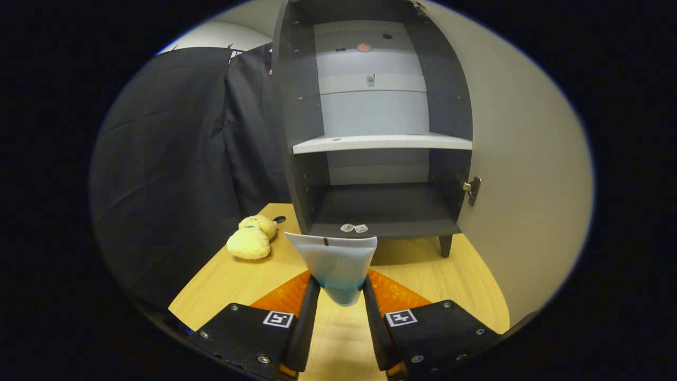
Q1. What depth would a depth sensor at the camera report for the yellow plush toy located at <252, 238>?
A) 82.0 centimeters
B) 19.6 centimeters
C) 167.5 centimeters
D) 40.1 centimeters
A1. D)

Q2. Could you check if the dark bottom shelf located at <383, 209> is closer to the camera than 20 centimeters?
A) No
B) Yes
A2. A)

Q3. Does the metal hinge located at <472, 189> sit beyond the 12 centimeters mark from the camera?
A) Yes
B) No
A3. A)

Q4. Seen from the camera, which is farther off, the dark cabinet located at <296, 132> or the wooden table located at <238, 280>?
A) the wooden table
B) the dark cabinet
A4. A)

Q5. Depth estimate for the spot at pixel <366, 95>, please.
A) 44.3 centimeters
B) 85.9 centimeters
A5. A)

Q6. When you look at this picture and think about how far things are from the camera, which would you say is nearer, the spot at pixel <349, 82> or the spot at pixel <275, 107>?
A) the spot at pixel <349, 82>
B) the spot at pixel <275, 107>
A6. B)

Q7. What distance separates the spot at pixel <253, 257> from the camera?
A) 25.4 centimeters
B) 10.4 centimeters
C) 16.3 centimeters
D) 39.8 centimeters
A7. D)

